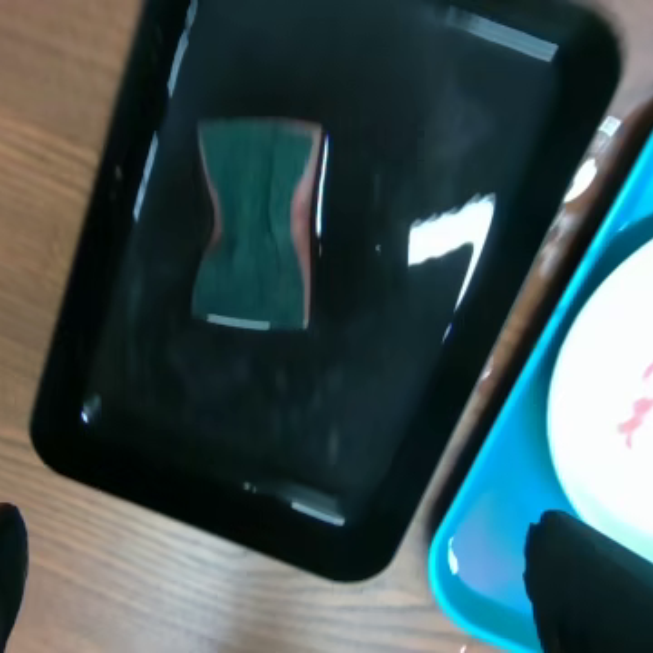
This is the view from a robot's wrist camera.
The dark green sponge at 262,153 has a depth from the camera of 25.2 centimeters.
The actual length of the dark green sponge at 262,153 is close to 9.1 centimeters.
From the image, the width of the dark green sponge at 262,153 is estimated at 4.3 centimeters.
